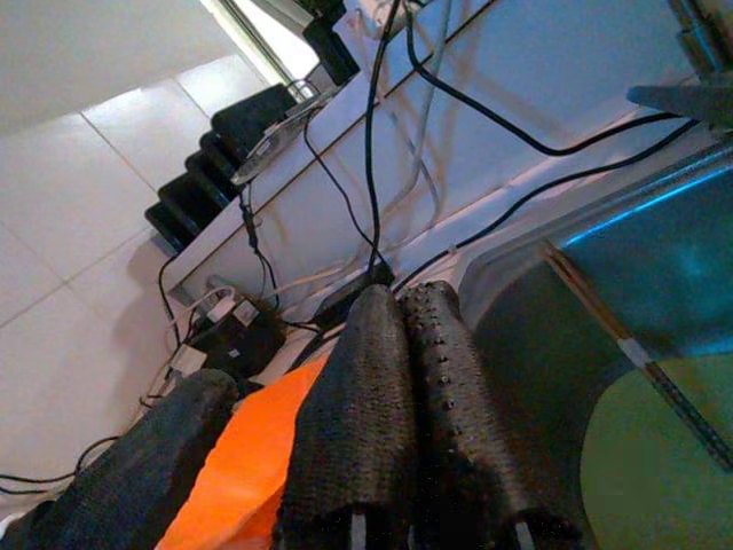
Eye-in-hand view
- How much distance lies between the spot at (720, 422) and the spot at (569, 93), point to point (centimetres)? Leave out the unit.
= 31.0
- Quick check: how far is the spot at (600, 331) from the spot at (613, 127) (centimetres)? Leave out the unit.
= 19.0
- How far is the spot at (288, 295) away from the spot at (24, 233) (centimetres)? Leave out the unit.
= 48.4
